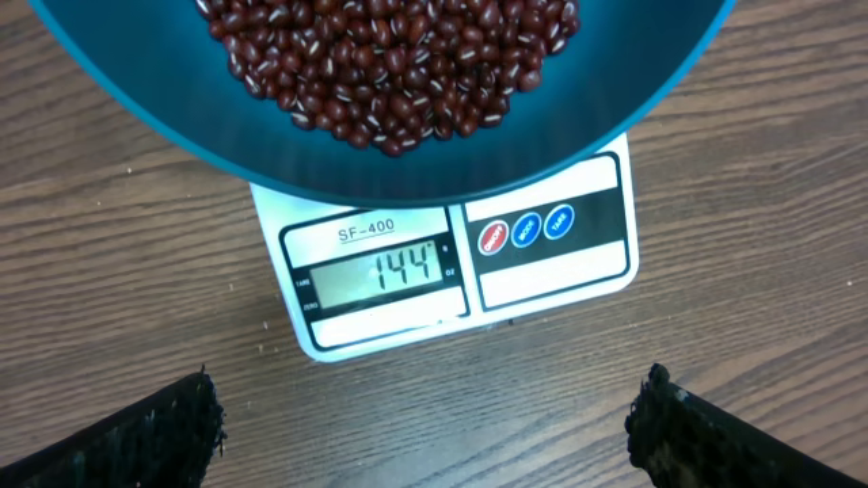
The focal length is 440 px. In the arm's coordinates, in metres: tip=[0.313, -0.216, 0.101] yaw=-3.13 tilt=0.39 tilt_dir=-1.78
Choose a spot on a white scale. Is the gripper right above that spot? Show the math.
White scale: at (399, 277)
Where the gripper would land: (414, 307)
Offset right in the image ≈ -0.007 m
Offset up in the image ≈ 0.013 m
Image right, in the arm's axes = (cos(yaw), sin(yaw)) = (cos(-3.13), sin(-3.13)) = (-1.000, -0.012)
Image up, in the arm's axes = (-sin(yaw), cos(yaw)) = (0.012, -1.000)
Move = offset right * image right + offset up * image up = -0.007 * (-1.000, -0.012) + 0.013 * (0.012, -1.000) = (0.007, -0.013) m
Target = tip + move = (0.313, -0.216) + (0.007, -0.013) = (0.320, -0.229) m
Length of the move = sqrt(0.007^2 + (-0.013)^2) = 0.015 m
Lined up (within 0.02 m)? 0.015 < 0.02, so yes
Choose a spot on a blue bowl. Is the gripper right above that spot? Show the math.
Blue bowl: at (140, 42)
Where the gripper would land: (414, 307)
Offset right in the image ≈ -0.072 m
Offset up in the image ≈ 0.082 m
Image right, in the arm's axes = (cos(yaw), sin(yaw)) = (cos(-3.13), sin(-3.13)) = (-1.000, -0.012)
Image up, in the arm's axes = (-sin(yaw), cos(yaw)) = (0.012, -1.000)
Move = offset right * image right + offset up * image up = -0.072 * (-1.000, -0.012) + 0.082 * (0.012, -1.000) = (0.073, -0.081) m
Target = tip + move = (0.313, -0.216) + (0.073, -0.081) = (0.386, -0.297) m
Length of the move = sqrt(0.073^2 + (-0.081)^2) = 0.109 m
Lined up (within 0.02 m)? 0.109 >= 0.02, so no
